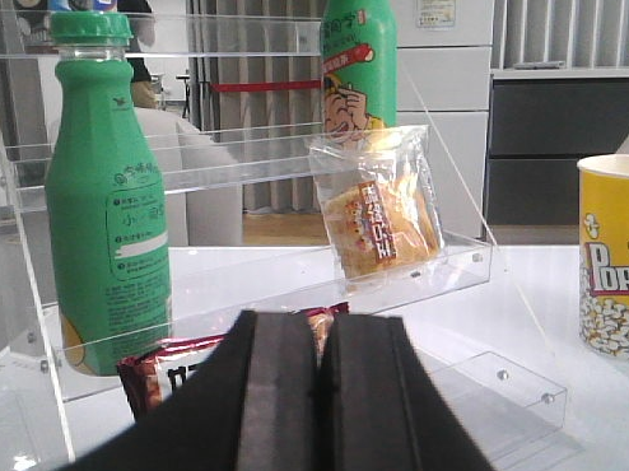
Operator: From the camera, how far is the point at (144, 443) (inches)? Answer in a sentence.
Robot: The camera sees the point at (144, 443) at a depth of 3.0 inches.
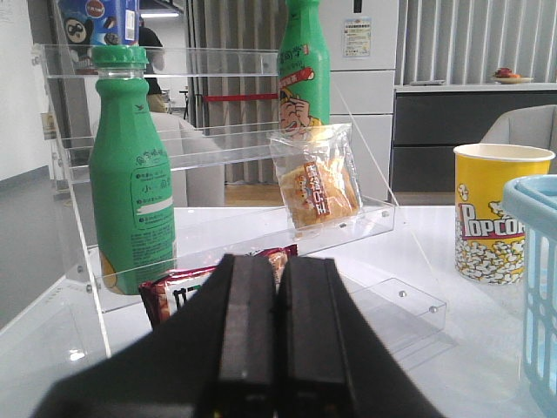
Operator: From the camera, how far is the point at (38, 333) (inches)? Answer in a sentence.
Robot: The camera sees the point at (38, 333) at a depth of 19.3 inches.
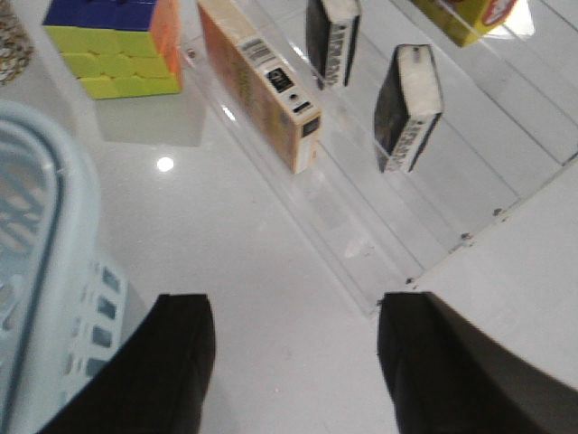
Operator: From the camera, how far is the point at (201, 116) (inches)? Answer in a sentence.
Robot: The camera sees the point at (201, 116) at a depth of 17.4 inches.
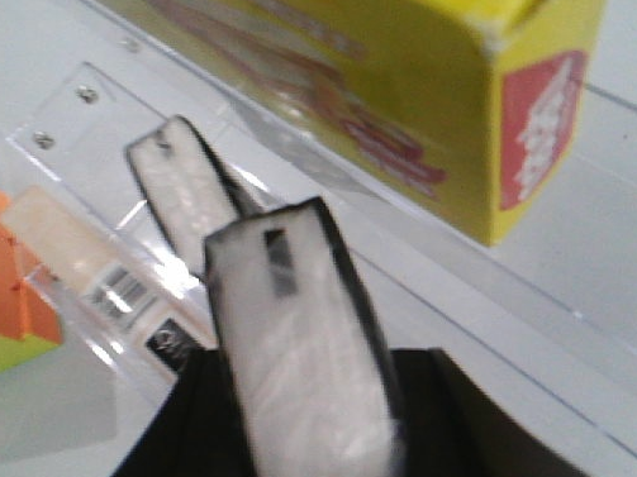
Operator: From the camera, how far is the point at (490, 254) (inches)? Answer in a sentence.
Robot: The camera sees the point at (490, 254) at a depth of 12.7 inches.
